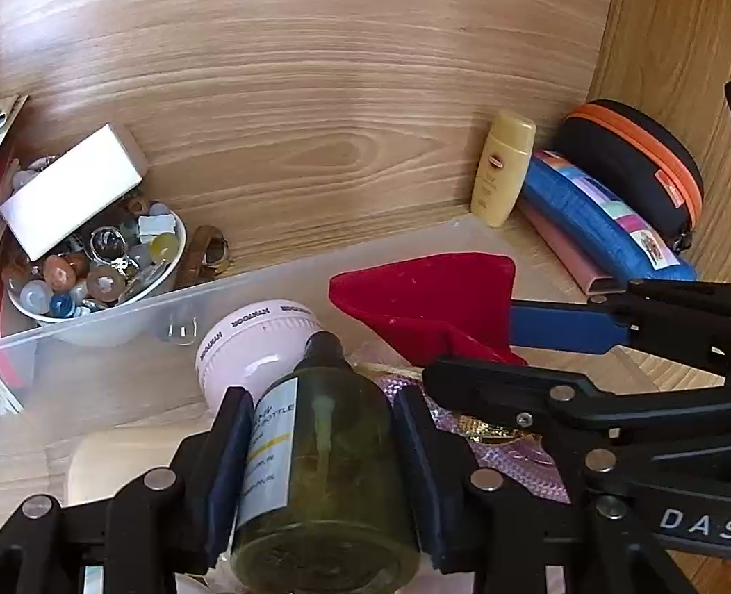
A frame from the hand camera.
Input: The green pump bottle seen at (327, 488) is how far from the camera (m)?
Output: 0.077 metres
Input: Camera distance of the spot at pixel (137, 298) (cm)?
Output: 18.0 centimetres
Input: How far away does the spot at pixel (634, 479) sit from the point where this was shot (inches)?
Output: 2.7 inches
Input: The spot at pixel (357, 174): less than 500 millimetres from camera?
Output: Yes
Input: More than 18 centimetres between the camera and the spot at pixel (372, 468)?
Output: No
